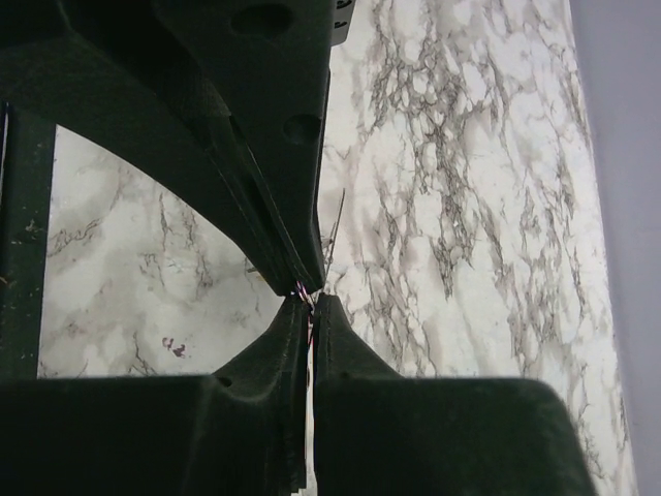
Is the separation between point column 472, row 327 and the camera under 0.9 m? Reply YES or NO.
YES.
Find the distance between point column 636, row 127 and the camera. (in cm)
59.5 cm.
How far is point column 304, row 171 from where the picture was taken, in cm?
9.4 cm.
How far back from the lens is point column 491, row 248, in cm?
50.0 cm.
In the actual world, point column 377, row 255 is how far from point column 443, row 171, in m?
0.145 m.
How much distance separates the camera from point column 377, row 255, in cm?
42.1 cm.
